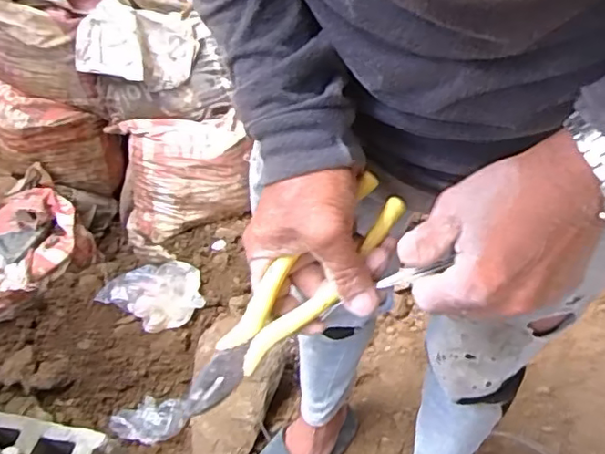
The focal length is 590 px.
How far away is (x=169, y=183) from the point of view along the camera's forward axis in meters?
1.313

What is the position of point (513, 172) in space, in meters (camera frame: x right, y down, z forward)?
(0.115, -0.030, 0.323)

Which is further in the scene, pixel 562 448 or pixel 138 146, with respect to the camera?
pixel 138 146

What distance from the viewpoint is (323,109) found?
36.9 centimetres

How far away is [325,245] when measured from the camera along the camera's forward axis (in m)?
0.364

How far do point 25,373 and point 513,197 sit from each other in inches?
49.51

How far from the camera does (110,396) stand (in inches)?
51.23

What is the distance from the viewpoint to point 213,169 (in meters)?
1.303

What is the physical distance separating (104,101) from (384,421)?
97.3cm

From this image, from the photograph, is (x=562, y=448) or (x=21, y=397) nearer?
(x=562, y=448)

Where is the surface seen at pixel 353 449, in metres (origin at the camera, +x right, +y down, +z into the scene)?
(0.093, 0.402, 1.060)

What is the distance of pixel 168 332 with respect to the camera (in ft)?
4.223

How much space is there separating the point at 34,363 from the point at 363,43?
121.1cm

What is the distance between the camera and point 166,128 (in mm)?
1305

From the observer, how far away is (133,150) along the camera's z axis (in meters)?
1.367

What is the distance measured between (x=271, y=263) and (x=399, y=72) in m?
0.147

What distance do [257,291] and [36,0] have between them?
1218 millimetres

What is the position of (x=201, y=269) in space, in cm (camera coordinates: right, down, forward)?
(-22.9, 9.6, 133.0)

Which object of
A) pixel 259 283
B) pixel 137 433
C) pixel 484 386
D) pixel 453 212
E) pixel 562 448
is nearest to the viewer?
pixel 453 212

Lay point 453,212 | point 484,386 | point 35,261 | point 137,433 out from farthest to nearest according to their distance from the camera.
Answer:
point 35,261, point 137,433, point 484,386, point 453,212

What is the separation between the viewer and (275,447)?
3.360 feet

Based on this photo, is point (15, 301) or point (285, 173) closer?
point (285, 173)

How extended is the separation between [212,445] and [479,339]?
2.109ft
